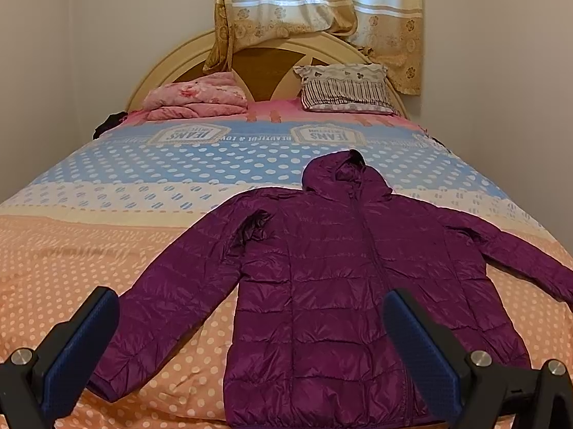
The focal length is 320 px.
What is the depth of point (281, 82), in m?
1.952
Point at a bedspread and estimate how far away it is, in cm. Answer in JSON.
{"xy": [102, 213], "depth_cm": 70.2}
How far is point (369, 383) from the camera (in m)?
0.294
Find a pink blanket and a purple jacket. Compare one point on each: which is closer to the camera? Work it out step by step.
Pink blanket: pixel (213, 94), depth ≈ 162.7 cm
Purple jacket: pixel (313, 364), depth ≈ 32.6 cm
Comparison: 32.6 < 162.7
Answer: purple jacket
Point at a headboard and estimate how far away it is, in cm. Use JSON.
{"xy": [265, 74], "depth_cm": 194.4}
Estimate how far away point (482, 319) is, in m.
0.341
